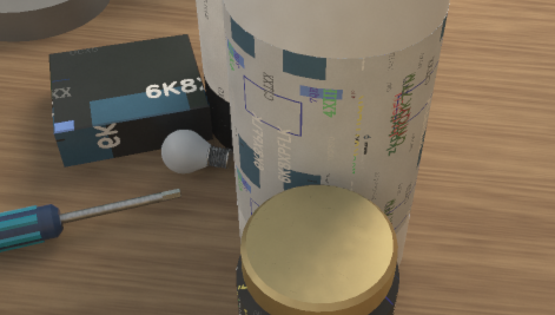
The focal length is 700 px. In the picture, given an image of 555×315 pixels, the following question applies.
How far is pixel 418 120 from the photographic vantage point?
0.927 feet

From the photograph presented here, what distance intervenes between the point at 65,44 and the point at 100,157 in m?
0.12

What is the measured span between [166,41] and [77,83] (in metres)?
0.06

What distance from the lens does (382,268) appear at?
0.25 meters

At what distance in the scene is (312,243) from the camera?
25.9 centimetres

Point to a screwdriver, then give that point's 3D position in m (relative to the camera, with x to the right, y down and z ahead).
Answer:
(34,224), at (-0.122, 0.034, 0.370)

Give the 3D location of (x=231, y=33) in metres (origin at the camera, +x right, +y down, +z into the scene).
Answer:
(-0.017, -0.046, 0.264)

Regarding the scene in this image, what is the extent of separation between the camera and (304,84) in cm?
25.1

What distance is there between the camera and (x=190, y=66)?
0.44 meters

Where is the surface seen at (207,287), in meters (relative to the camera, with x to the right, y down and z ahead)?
(-0.034, 0.065, 0.361)

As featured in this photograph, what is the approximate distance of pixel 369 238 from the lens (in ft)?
0.85

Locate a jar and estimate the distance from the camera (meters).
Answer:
(316,301), 0.242 meters

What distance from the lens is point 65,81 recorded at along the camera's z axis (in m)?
0.43

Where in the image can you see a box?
[125,98]

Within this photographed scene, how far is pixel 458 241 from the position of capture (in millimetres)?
377
